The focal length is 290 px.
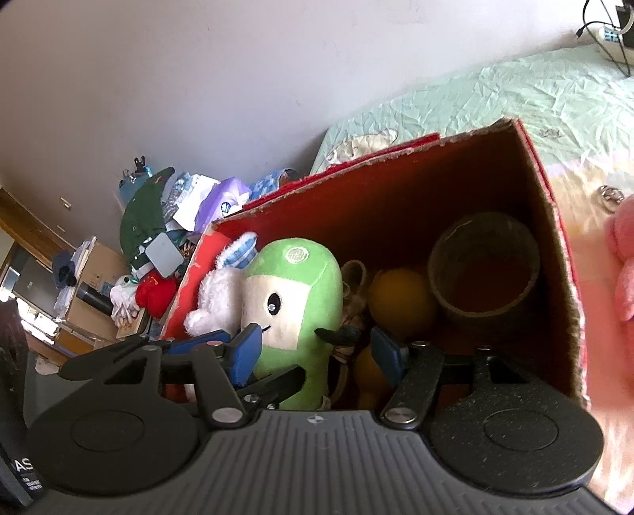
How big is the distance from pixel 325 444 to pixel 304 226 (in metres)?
0.219

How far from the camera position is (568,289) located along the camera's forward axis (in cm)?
7.4

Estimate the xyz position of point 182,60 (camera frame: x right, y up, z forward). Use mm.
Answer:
(-299, 433, 490)

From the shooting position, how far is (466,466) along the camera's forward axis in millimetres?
38

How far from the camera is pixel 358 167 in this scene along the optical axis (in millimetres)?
191

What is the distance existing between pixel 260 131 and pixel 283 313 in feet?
1.897

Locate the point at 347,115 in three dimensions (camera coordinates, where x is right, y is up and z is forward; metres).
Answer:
(0.059, 0.294, 0.559)

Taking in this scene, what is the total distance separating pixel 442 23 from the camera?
0.343 meters

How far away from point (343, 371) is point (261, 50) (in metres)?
0.564

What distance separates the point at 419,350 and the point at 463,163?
4.99 inches

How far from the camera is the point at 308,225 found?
0.254m

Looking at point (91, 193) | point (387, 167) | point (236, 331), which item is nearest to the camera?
point (387, 167)

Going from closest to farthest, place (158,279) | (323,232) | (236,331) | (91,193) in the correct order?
(236,331) → (323,232) → (158,279) → (91,193)

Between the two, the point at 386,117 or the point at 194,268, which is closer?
the point at 194,268

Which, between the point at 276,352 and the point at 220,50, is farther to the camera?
the point at 220,50

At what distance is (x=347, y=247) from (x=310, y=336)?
4.17 inches

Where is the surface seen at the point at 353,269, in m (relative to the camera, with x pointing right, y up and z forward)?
(0.030, -0.011, 0.256)

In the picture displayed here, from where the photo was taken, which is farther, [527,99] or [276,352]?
[527,99]

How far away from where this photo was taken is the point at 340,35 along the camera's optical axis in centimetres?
41.2

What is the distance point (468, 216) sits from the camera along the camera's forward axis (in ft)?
0.637

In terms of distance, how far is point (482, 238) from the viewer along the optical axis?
19.7 cm

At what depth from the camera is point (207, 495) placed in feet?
0.107

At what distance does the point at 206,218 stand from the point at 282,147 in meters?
0.254
